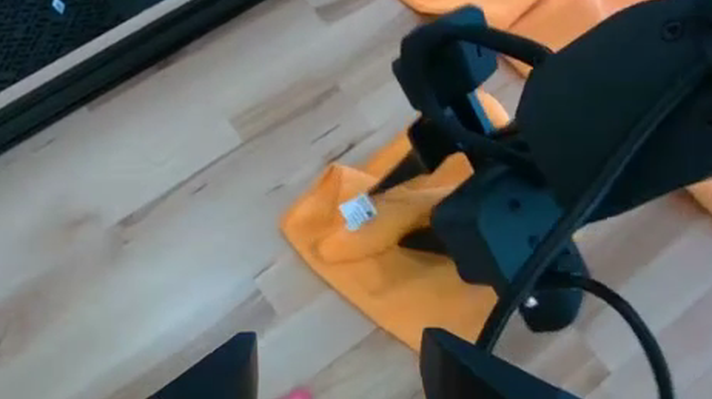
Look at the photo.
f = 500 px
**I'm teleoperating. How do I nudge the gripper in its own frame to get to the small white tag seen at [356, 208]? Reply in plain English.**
Move the gripper 1.4 inches to the right, 1.1 inches down and 9.9 inches forward.

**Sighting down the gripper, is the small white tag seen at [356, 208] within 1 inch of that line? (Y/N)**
N

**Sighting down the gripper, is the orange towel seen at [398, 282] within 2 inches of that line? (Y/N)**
N

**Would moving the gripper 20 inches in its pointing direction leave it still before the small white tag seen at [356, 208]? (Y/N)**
N

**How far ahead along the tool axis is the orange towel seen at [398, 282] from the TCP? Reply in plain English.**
9.6 inches or so.

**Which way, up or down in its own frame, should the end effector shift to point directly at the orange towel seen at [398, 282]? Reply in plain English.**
To aim directly at the orange towel seen at [398, 282], the end effector must shift, in its own frame, down.

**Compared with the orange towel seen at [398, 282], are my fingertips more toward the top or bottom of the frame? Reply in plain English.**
The fingertips are closer to the bottom edge than the orange towel seen at [398, 282].

